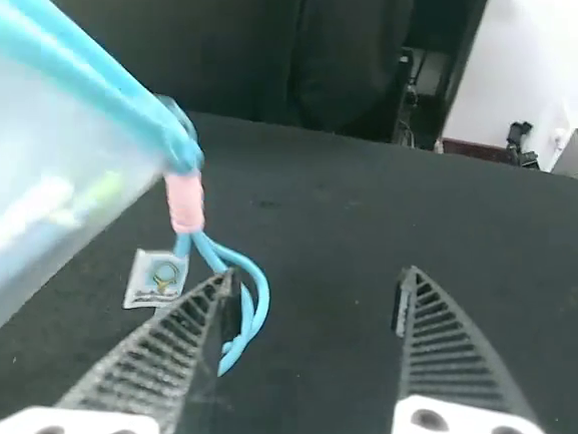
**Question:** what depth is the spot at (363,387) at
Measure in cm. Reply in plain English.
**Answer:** Somewhere near 24.8 centimeters.

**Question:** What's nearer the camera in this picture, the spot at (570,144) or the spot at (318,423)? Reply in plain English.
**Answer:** That's the spot at (318,423).

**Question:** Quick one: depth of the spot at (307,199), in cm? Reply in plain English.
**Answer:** The depth is 35.9 centimeters.

